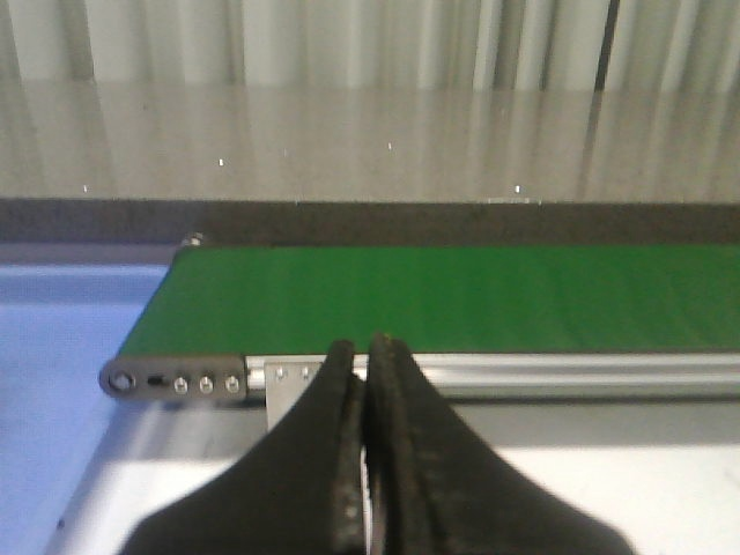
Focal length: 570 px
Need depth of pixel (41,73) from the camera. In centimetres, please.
105.9 cm
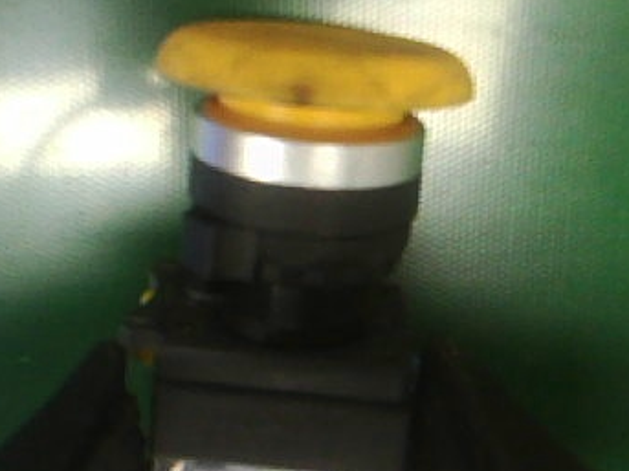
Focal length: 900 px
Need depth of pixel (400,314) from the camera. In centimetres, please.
12.1 cm
